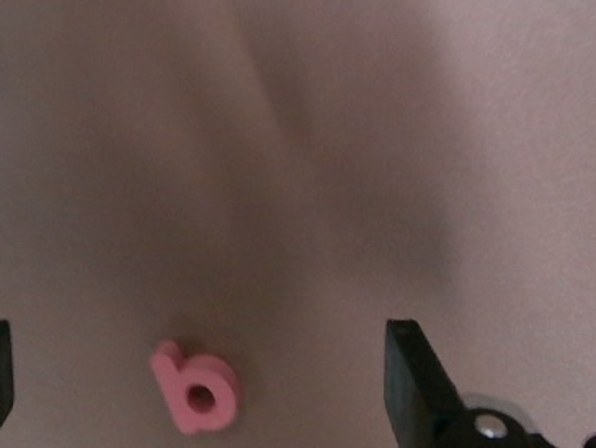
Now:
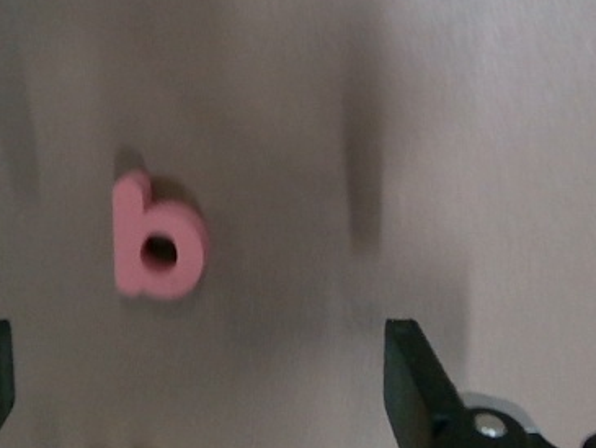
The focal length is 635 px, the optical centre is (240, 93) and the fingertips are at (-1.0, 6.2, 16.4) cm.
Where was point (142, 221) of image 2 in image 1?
[180, 378]
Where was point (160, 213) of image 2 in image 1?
[193, 370]
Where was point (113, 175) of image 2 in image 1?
[150, 348]
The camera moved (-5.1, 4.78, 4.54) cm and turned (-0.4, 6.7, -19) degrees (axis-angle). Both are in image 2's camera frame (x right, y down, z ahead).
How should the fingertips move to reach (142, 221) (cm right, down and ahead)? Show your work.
Same point in image 1: (180, 378)
Lens distortion: small
With the camera's turn undone = (180, 378) rotated by (0.4, -6.7, 19) degrees = (14, 332)
Disparity in x = 14 − 142 = -128 px
Pixels from centre = 14 − 240 = -226 px
Depth = (focal length × move right − pixels from centre × move ahead) / disparity = (635 × (-5.1) − (-226) × 4.54) / (-128) = (-3238.5 − (-1026.04)) / (-128) = -2212.46 / (-128) = 17.3 cm
Right of the camera = (x − centre x) × depth / focal length = (142 − 240) × 17.3 / 635 = -2.7 cm
Down from the camera = (y − centre y) × depth / focal length = (221 − 93) × 17.3 / 635 = 3.5 cm
Offset = (right, down, depth) − fingertips = (-2.7, 3.5, 17.3) − (-1.0, 6.2, 16.4) = (-1.7, -2.7, 0.9) cm
Would closing now pinch that exact spot? no
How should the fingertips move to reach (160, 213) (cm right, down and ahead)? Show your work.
Same point in image 1: (193, 370)
Lens distortion: small
With the camera's turn undone = (193, 370) rotated by (0.4, -6.7, 19) degrees = (29, 328)
Disparity in x = 29 − 160 = -131 px
Pixels from centre = 29 − 240 = -211 px
Depth = (focal length × move right − pixels from centre × move ahead) / disparity = (635 × (-5.1) − (-211) × 4.54) / (-131) = (-3238.5 − (-957.94)) / (-131) = -2280.56 / (-131) = 17.4 cm
Right of the camera = (x − centre x) × depth / focal length = (160 − 240) × 17.4 / 635 = -2.2 cm
Down from the camera = (y − centre y) × depth / focal length = (213 − 93) × 17.4 / 635 = 3.3 cm
Offset = (right, down, depth) − fingertips = (-2.2, 3.3, 17.4) − (-1.0, 6.2, 16.4) = (-1.2, -2.9, 1.0) cm
Would closing now pinch that exact spot? no
